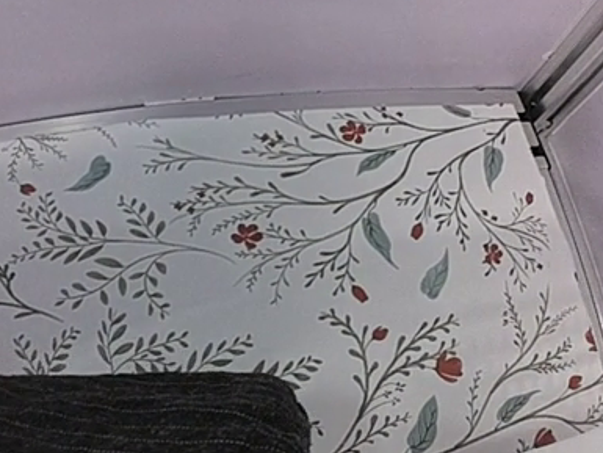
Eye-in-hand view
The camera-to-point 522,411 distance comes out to 27 centimetres.
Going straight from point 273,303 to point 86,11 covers 17 centimetres.
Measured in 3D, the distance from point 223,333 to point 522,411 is 17 centimetres.
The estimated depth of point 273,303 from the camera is 27 centimetres.
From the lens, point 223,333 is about 26 centimetres away.
